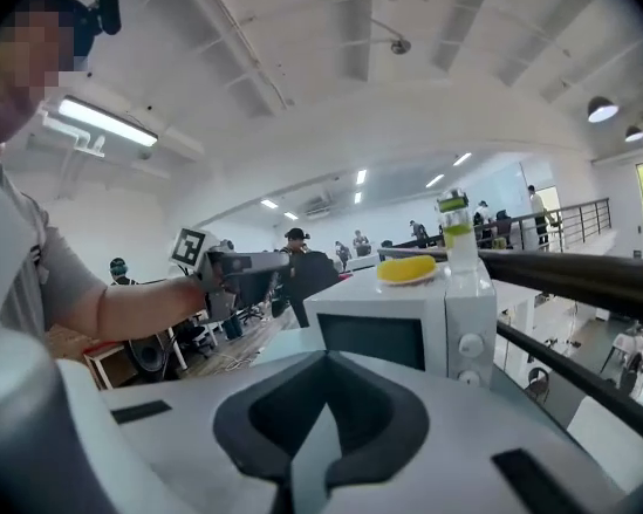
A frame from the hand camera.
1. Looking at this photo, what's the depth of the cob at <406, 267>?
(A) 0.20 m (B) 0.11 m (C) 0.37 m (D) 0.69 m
C
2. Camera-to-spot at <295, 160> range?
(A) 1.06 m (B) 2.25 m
B
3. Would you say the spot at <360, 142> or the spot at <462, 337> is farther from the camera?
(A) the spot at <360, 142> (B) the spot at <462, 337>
A
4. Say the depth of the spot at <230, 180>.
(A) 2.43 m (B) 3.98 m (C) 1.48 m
A
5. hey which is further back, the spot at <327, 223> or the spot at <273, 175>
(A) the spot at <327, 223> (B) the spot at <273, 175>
A
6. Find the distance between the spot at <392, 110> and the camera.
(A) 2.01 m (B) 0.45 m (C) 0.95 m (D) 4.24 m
A
